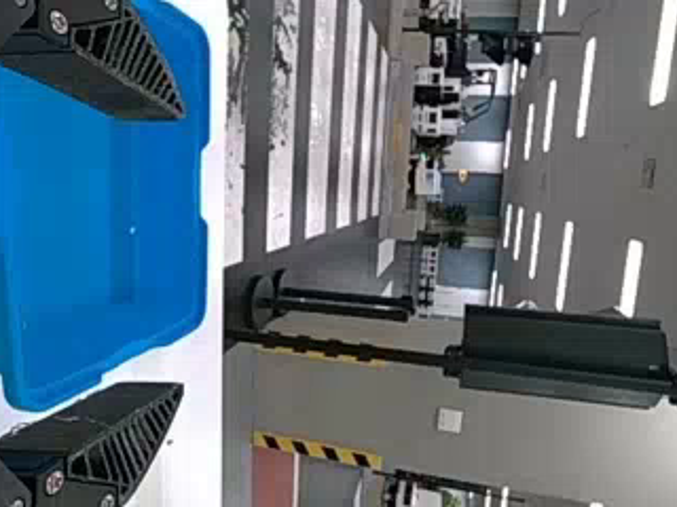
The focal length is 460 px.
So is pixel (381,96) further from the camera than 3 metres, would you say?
Yes
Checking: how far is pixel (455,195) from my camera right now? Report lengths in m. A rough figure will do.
12.65 metres
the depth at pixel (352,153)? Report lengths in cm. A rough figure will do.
477 centimetres
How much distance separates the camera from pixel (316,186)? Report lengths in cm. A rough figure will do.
369 centimetres
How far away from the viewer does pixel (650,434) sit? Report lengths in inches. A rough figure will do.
88 inches
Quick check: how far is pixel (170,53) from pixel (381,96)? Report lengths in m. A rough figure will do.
5.96 metres
